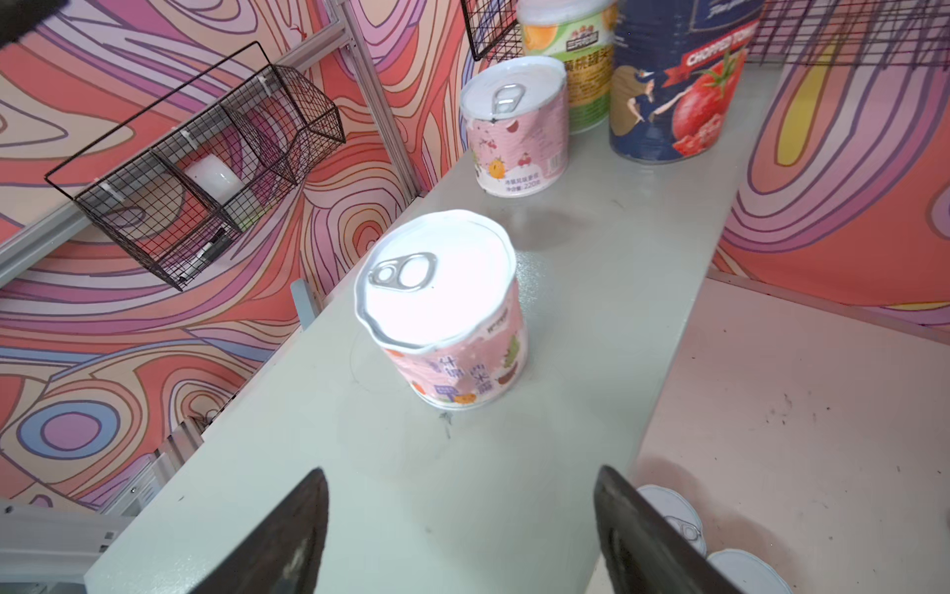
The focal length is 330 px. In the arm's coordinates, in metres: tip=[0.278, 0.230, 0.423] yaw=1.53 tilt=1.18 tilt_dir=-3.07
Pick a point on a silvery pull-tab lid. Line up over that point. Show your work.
Silvery pull-tab lid: at (403, 273)
Going straight down, the gripper lands at: (491, 522)
Gap right in the picture ≈ -0.024 m
Gap up in the picture ≈ 0.086 m
Picture right, in the arm's axes = (cos(yaw), sin(yaw)) = (cos(1.53), sin(1.53)) = (0.041, 0.999)
Picture up, in the arm's axes = (-sin(yaw), cos(yaw)) = (-0.999, 0.041)
Move = gap right × picture right + gap up × picture up = -0.024 × (0.041, 0.999) + 0.086 × (-0.999, 0.041) = (-0.087, -0.020) m
New position = tip + move = (0.278, 0.230) + (-0.087, -0.020) = (0.191, 0.210) m
Length of the move = √((-0.087)² + (-0.020)²) = 0.089 m
Lined up before the move (within 0.02 m)? 0.089 ≥ 0.02, so no
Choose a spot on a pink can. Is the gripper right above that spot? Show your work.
Pink can: at (437, 283)
Going straight down, the gripper lands at: (491, 522)
Gap right in the picture ≈ -0.007 m
Gap up in the picture ≈ 0.077 m
Picture right, in the arm's axes = (cos(yaw), sin(yaw)) = (cos(1.53), sin(1.53)) = (0.041, 0.999)
Picture up, in the arm's axes = (-sin(yaw), cos(yaw)) = (-0.999, 0.041)
Move = gap right × picture right + gap up × picture up = -0.007 × (0.041, 0.999) + 0.077 × (-0.999, 0.041) = (-0.077, -0.004) m
New position = tip + move = (0.278, 0.230) + (-0.077, -0.004) = (0.201, 0.226) m
Length of the move = √((-0.077)² + (-0.004)²) = 0.077 m
Lined up (within 0.02 m)? 0.077 ≥ 0.02, so no
